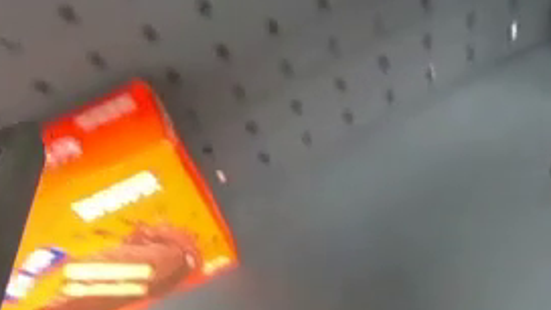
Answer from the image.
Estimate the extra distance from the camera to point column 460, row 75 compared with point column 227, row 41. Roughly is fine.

Approximately 3 inches

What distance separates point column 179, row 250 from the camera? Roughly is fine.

Approximately 12 inches

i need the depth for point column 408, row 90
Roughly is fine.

Approximately 14 inches

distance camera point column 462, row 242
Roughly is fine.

Approximately 13 inches

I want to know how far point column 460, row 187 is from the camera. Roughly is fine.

Approximately 13 inches

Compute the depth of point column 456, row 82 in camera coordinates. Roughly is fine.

Approximately 15 inches

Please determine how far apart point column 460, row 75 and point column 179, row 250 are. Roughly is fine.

Approximately 7 inches

